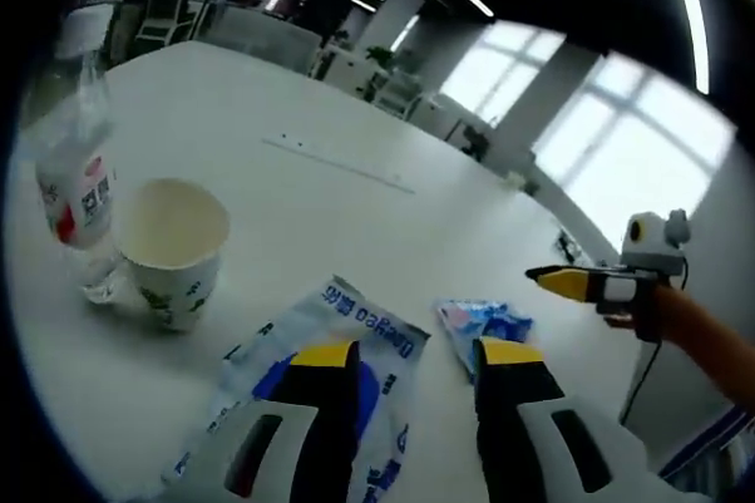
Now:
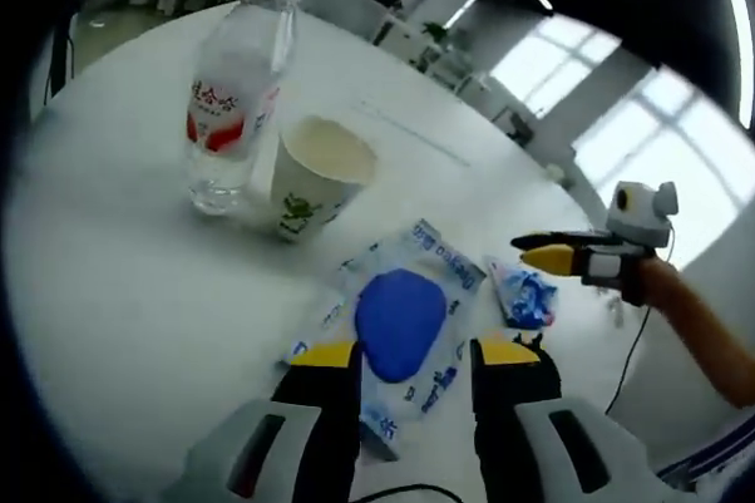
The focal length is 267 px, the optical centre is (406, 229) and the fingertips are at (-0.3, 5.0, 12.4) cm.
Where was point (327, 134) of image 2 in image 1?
[171, 200]
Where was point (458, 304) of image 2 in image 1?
[394, 379]
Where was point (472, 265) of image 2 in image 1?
[407, 325]
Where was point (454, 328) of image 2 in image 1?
[391, 410]
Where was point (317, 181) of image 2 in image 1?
[150, 271]
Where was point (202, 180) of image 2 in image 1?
[78, 268]
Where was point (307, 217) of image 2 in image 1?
[167, 308]
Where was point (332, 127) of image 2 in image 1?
[181, 187]
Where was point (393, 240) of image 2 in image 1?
[295, 312]
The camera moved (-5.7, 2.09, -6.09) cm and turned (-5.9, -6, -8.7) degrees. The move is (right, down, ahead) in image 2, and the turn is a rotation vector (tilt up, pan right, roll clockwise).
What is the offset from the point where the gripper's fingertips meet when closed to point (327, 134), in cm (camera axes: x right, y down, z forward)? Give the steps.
In image 1: (171, 200)
Lens distortion: too large to triangulate
Depth: about 18.2 cm
Right of the camera: about -5.8 cm
Down from the camera: about -7.0 cm
Offset = (right, down, depth) - fingertips = (-5.8, -7.0, 18.2) - (-0.3, 5.0, 12.4) = (-5.5, -12.0, 5.8) cm
Between the fingers? no
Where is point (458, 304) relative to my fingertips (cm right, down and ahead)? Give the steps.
In image 1: (394, 379)
Lens distortion: too large to triangulate
Depth: about 25.9 cm
Right of the camera: about 5.2 cm
Down from the camera: about 7.6 cm
Offset = (right, down, depth) - fingertips = (5.2, 7.6, 25.9) - (-0.3, 5.0, 12.4) = (5.5, 2.6, 13.5) cm
Between the fingers? no
